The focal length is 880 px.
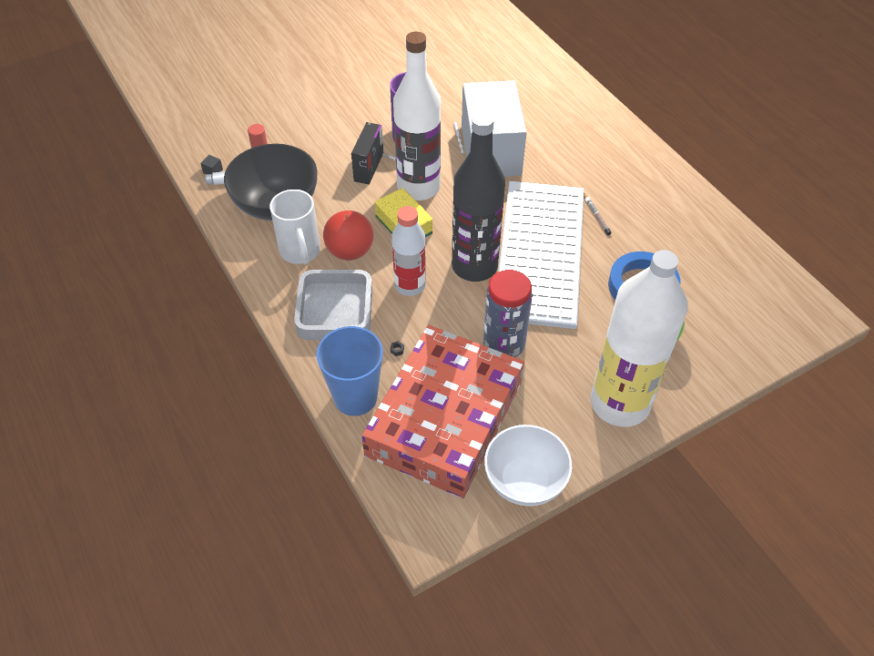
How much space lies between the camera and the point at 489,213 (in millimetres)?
1305

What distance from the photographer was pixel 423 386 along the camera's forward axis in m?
1.234

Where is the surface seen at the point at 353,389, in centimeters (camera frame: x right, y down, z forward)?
(-11.3, 8.3, 120.0)

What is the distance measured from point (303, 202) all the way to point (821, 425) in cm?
147.2

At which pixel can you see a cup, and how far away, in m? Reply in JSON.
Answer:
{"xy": [351, 362], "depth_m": 1.278}

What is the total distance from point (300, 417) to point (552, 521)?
0.666 meters

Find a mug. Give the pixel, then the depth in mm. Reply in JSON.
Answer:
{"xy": [295, 232], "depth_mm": 1388}

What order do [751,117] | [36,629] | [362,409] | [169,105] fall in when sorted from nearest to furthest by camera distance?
[362,409] → [169,105] → [36,629] → [751,117]

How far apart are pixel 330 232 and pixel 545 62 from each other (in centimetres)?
65.3

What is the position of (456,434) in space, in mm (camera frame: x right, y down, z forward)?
(26, 142, 1188)

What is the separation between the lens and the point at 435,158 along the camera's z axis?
1.476m

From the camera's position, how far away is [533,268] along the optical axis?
1424 millimetres

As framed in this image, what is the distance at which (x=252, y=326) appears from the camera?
2376 millimetres

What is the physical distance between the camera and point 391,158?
5.227 feet

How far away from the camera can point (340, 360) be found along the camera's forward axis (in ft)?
4.159

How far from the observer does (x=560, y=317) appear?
136.5 cm

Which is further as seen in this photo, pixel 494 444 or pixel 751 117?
pixel 751 117

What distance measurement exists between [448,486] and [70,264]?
173.2cm

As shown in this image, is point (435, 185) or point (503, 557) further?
point (503, 557)
